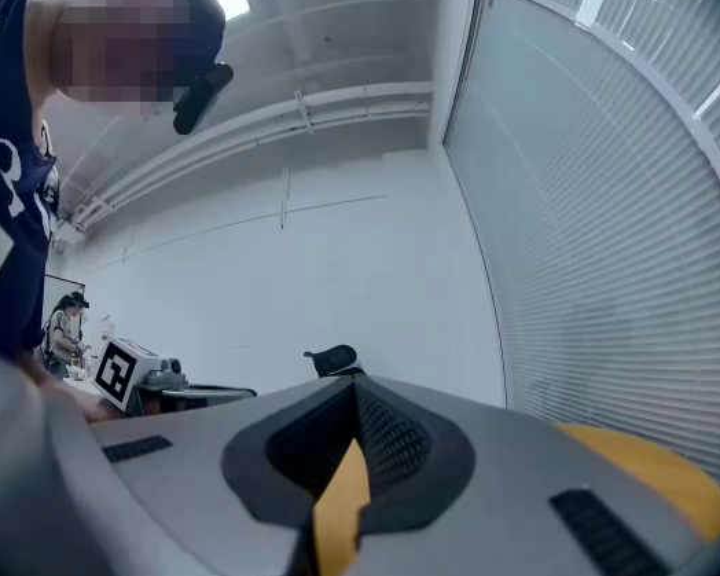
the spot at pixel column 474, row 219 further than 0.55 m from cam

yes

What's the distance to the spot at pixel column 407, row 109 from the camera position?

approx. 1.34 m

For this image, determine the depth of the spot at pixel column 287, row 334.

approx. 1.43 m

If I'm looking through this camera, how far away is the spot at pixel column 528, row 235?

approx. 0.74 m

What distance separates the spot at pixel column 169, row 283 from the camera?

approx. 1.66 m

